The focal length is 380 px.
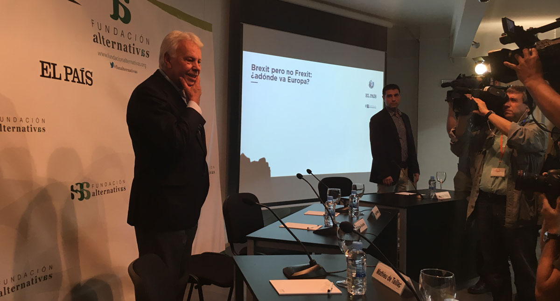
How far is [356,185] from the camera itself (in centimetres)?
267

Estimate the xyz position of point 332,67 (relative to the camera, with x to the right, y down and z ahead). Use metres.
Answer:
(0.68, -1.08, 4.99)

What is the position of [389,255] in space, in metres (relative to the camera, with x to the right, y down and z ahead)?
(0.78, 0.75, 2.74)

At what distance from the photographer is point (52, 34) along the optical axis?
2.09 m

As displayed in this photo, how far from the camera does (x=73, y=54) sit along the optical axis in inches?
87.5

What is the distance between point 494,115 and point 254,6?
279 cm

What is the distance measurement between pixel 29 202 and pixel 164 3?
1940 mm

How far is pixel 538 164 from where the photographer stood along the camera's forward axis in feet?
8.82

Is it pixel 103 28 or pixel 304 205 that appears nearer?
pixel 103 28

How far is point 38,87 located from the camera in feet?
6.56

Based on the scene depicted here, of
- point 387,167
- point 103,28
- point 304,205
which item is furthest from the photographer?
point 304,205

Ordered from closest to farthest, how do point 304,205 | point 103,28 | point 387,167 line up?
point 103,28
point 387,167
point 304,205

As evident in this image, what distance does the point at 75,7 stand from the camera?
7.38ft

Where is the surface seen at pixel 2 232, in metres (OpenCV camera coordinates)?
(-1.30, 0.38, 1.79)

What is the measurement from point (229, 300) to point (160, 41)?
204 centimetres

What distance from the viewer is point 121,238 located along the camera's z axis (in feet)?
8.43

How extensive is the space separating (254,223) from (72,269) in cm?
122

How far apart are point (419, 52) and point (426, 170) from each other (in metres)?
2.03

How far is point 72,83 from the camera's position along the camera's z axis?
2219mm

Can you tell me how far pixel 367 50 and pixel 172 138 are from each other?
4.36 m

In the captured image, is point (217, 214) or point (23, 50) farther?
point (217, 214)

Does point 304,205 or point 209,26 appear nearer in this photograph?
point 209,26

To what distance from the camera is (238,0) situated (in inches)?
168
